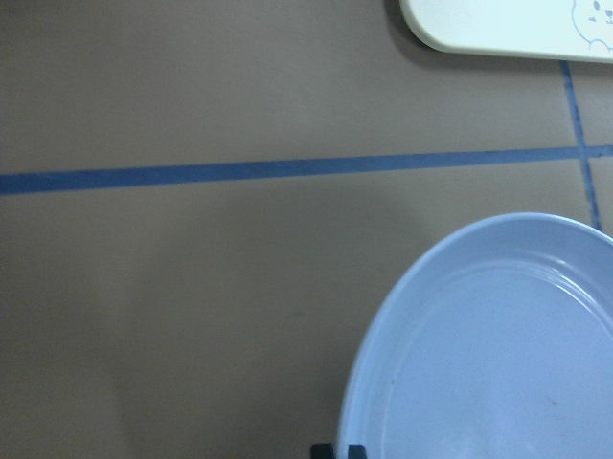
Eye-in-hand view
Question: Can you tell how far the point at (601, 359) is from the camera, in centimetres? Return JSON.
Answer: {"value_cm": 22.4}

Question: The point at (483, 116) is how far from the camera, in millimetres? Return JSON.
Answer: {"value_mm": 321}

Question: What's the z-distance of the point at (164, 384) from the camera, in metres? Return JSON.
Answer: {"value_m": 0.217}

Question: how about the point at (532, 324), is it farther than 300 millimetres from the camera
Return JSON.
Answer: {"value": false}

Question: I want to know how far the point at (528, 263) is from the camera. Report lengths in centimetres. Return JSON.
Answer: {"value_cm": 21.5}

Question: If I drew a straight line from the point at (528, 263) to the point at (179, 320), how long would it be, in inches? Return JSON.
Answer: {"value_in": 6.8}

